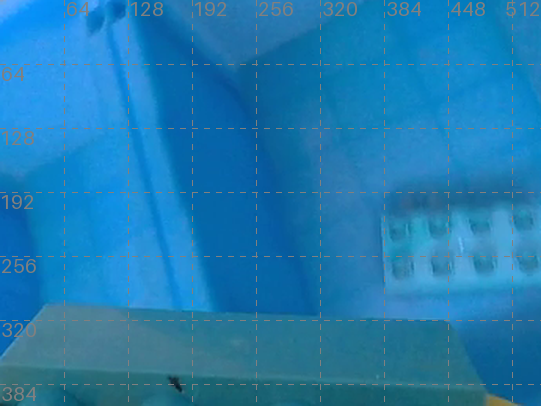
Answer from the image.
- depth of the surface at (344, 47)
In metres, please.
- 0.313 m
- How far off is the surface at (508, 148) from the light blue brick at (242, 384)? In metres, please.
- 0.228 m
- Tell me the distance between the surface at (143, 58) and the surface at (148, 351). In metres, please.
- 0.164 m
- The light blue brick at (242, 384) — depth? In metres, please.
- 0.077 m
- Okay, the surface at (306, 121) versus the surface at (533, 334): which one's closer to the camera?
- the surface at (533, 334)
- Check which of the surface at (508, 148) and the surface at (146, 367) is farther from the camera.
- the surface at (508, 148)
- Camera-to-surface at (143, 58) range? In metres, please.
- 0.225 m
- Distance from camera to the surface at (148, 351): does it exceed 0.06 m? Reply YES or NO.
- YES
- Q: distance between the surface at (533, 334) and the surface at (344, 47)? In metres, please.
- 0.159 m
